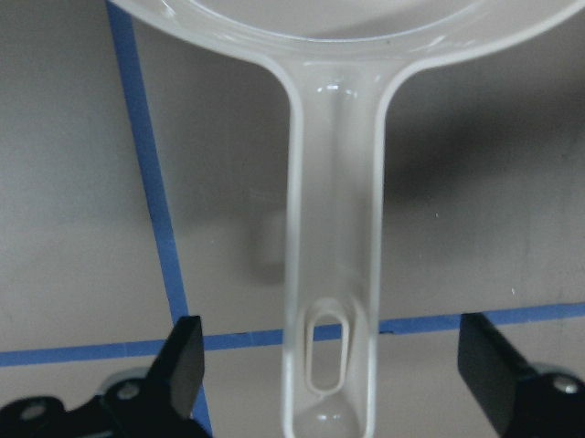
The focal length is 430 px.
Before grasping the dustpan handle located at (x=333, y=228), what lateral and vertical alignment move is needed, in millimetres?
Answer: right: 1 millimeter / up: 33 millimeters
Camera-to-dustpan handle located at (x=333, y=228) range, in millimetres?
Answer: ~163 millimeters
